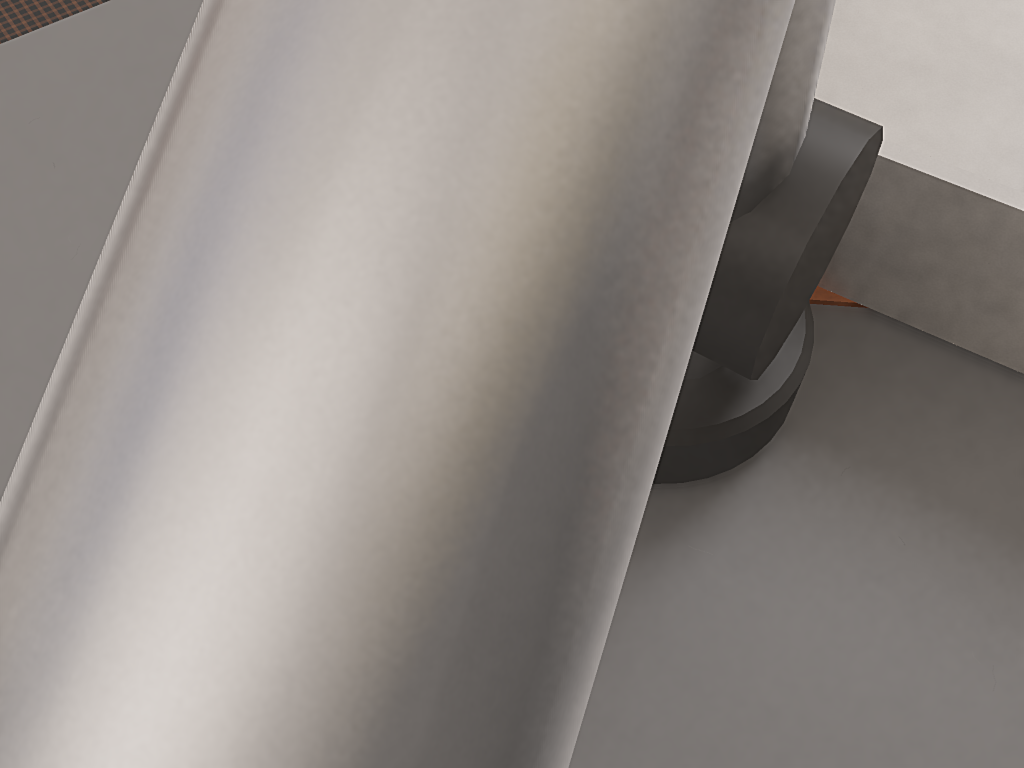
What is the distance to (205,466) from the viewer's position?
9.0cm

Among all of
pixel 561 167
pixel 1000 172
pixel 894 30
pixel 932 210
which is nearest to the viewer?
pixel 561 167

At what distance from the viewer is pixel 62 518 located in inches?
3.71

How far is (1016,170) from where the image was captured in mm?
472

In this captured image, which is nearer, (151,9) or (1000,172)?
(1000,172)

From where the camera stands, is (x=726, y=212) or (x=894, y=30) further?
(x=894, y=30)

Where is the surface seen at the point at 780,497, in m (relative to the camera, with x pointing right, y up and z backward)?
(0.096, -0.041, -0.391)

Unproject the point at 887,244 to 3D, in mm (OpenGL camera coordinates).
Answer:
(140, 52, -405)

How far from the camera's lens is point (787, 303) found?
31.6 centimetres

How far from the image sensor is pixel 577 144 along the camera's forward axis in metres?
0.099

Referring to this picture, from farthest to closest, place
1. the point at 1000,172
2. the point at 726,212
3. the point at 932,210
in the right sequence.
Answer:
1. the point at 1000,172
2. the point at 932,210
3. the point at 726,212

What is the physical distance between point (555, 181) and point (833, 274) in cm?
35.6

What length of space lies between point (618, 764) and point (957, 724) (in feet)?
0.360

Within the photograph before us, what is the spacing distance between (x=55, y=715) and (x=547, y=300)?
53mm

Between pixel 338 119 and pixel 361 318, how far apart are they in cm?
1.8

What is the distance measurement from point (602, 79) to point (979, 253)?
32.7 cm

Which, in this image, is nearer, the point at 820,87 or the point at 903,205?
the point at 903,205

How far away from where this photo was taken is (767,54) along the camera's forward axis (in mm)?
122

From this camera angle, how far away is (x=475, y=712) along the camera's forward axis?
9.4 centimetres

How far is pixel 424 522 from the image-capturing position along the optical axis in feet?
0.300

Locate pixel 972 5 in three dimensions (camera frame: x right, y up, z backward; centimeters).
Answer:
(22.5, 18.5, -53.3)

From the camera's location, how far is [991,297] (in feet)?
1.306
